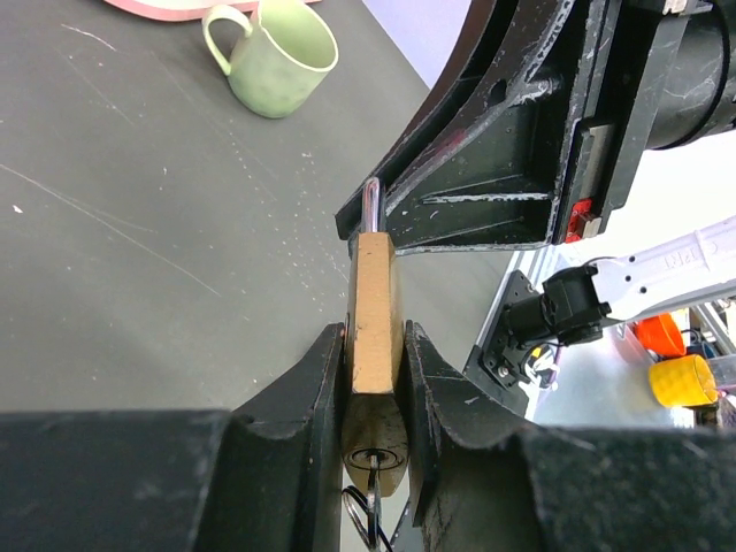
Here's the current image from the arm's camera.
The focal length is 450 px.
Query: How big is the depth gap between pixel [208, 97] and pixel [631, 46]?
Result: 0.312 meters
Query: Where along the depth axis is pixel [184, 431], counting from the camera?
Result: 0.036 meters
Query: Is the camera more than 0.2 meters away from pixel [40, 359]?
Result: yes
